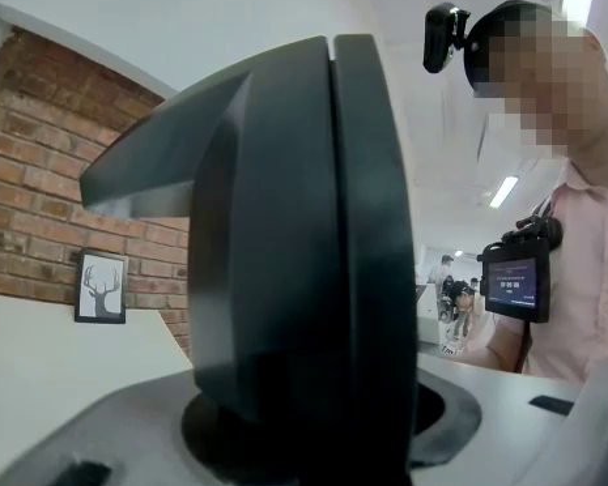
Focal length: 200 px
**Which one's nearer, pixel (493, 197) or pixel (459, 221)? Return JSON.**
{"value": "pixel (493, 197)"}

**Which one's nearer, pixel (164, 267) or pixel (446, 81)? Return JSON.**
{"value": "pixel (164, 267)"}

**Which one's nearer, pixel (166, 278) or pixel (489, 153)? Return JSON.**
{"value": "pixel (166, 278)"}

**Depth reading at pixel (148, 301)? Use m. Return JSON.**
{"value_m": 0.59}

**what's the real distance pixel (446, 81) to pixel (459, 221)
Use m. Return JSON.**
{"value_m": 2.77}

